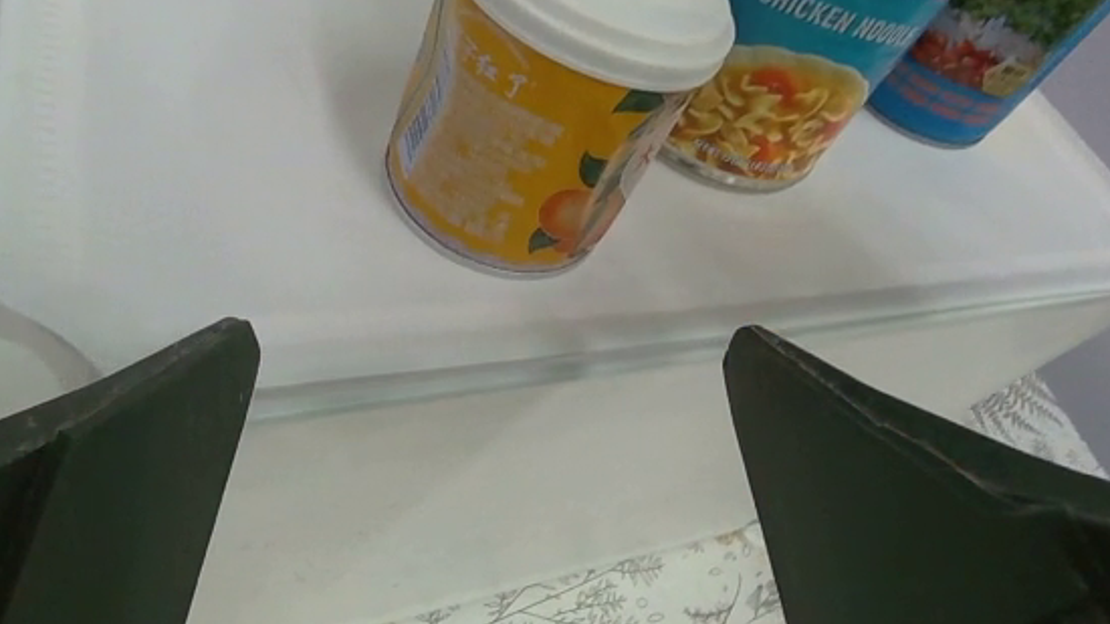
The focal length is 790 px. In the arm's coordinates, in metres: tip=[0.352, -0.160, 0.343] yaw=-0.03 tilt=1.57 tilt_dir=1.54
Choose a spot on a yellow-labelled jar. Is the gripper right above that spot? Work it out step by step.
Yellow-labelled jar: at (580, 29)
Where the gripper would land: (427, 429)
Error right in the picture ≈ 0.006 m
Error up in the picture ≈ 0.047 m
Picture right, in the arm's axes = (cos(yaw), sin(yaw)) = (cos(-0.03), sin(-0.03)) = (1.000, -0.030)
Picture up, in the arm's axes = (-sin(yaw), cos(yaw)) = (0.030, 1.000)
Move = error right × picture right + error up × picture up = 0.006 × (1.000, -0.030) + 0.047 × (0.030, 1.000) = (0.007, 0.047) m
New position = tip + move = (0.352, -0.160) + (0.007, 0.047) = (0.359, -0.113) m
Length of the move = √(0.007² + 0.047²) = 0.048 m
Lined up (within 0.02 m)? 0.048 ≥ 0.02, so no
